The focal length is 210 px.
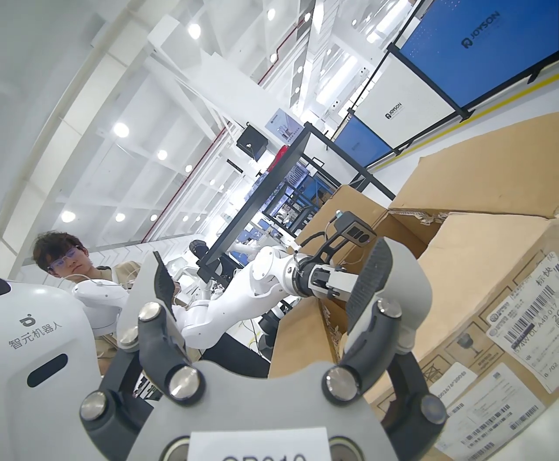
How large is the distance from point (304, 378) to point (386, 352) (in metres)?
0.026

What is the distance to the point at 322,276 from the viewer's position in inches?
11.31

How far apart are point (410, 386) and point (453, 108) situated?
3.222 m

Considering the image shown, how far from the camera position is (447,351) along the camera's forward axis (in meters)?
0.159

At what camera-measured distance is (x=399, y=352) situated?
0.244 ft

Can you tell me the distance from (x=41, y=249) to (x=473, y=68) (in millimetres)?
3527

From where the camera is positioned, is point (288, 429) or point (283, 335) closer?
point (288, 429)

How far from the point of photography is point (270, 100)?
3.494 m

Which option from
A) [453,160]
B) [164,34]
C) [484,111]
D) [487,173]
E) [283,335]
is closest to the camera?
[487,173]

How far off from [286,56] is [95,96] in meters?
3.898

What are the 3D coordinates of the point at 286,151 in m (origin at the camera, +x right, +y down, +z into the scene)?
(0.061, -0.338, 0.900)

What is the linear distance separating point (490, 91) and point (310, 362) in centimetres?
297.2

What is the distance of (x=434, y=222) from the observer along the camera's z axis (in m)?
0.306

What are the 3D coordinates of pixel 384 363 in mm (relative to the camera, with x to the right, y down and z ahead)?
(33, 39, 61)

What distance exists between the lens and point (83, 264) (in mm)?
1033

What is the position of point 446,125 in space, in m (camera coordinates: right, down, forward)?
(2.201, -1.341, 2.480)

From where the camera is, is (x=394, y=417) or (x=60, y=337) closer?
(x=394, y=417)

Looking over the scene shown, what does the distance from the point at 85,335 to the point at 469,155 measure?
0.687 meters

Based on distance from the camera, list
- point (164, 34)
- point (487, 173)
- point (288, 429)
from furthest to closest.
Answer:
point (164, 34) > point (487, 173) > point (288, 429)

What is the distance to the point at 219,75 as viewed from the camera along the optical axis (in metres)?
3.479

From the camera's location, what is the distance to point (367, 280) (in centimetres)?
9.0

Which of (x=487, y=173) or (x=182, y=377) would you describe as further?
(x=487, y=173)

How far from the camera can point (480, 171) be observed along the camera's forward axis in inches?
9.16
